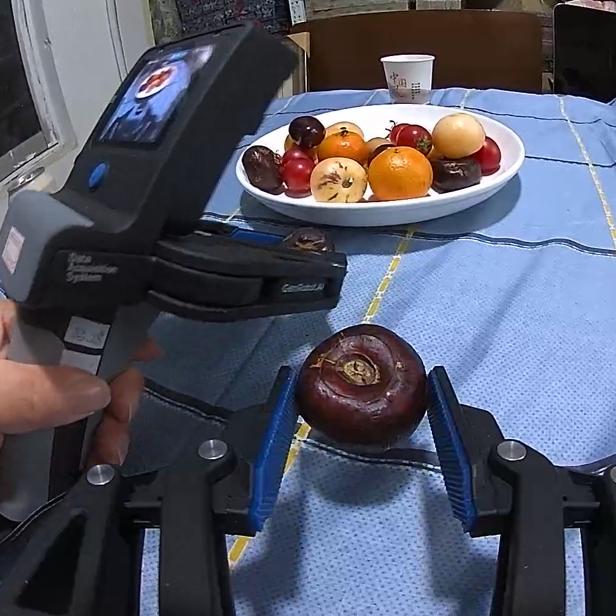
After exchanging the two side halves of this picture, would the left half contain the paper cup?
yes
Suppose the brown fruit located at x=359, y=388 and the paper cup were shifted, keeping their distances from the camera, so it looked straight through both. Which would be at the back, the brown fruit located at x=359, y=388 or the paper cup?
the paper cup
If a robot cleared objects in order of distance from the camera, farthest first, would the cherry tomato located at x=416, y=138 be cleared before the paper cup?
no
Using only one horizontal arrow key, which one, right or left, walks a crosshair from the red tomato located at x=489, y=157 onto the brown fruit located at x=359, y=388?
left
Suppose the robot is aiming for the red tomato located at x=489, y=157 but is positioned above the brown fruit located at x=359, y=388 by mistake. To fix this, should it move left or right?
right
